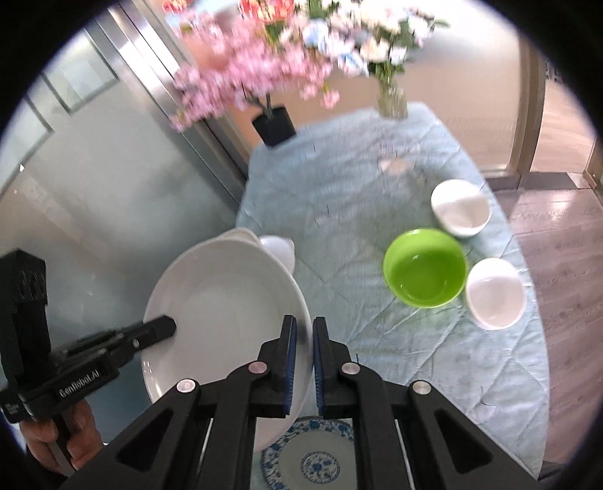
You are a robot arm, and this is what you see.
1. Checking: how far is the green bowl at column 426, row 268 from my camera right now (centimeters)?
32.7 cm
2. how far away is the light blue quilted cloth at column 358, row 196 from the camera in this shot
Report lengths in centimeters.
46.4 cm
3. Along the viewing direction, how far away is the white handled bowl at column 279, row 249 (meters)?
0.465 m
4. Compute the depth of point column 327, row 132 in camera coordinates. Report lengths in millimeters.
649 mm
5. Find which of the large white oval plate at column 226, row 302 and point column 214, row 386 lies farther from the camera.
the large white oval plate at column 226, row 302
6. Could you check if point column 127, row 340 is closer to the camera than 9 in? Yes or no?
yes
